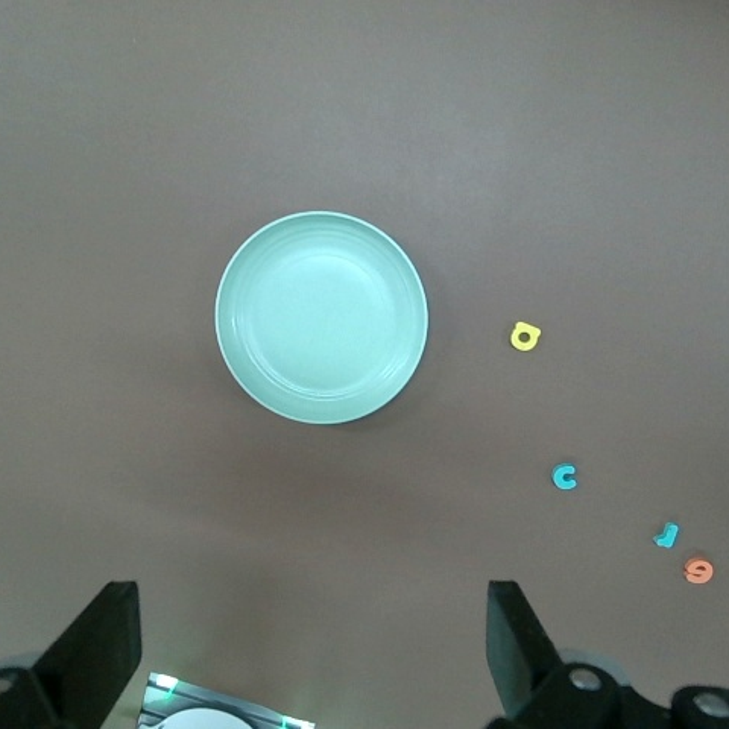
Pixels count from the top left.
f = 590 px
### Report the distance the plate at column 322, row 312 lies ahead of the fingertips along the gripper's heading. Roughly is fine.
About 41 centimetres, forward only.

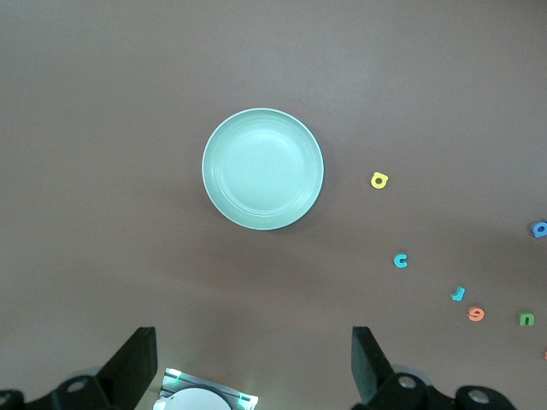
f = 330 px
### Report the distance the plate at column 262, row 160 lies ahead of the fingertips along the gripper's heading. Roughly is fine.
About 40 centimetres, forward only.

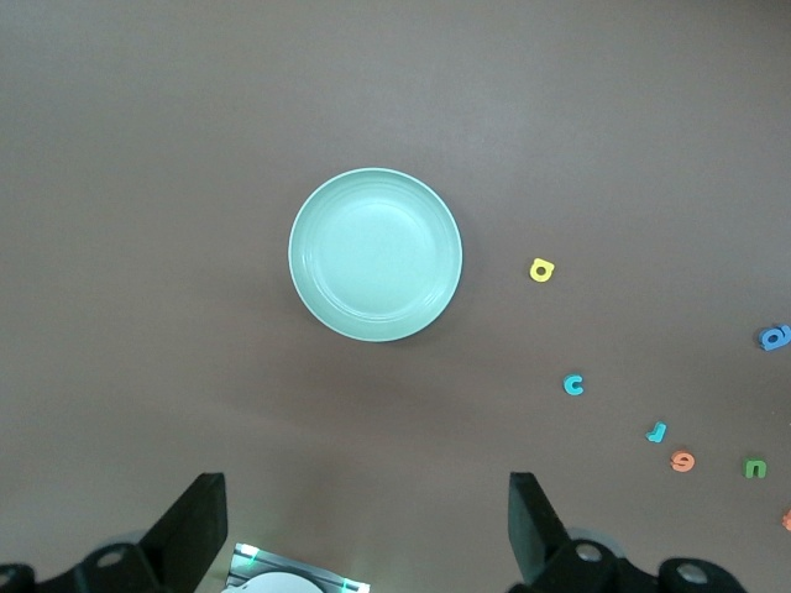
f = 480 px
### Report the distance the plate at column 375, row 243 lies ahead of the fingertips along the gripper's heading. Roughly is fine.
About 40 centimetres, forward only.

